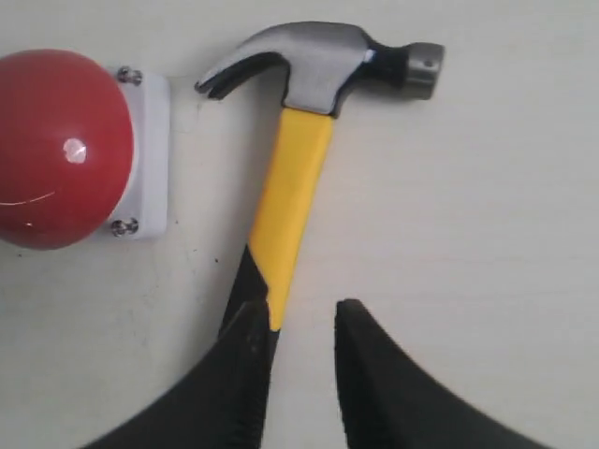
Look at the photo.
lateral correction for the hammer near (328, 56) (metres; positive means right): 0.013
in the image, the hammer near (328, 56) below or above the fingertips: above
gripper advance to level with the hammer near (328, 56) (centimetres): 11.2
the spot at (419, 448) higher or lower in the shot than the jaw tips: lower
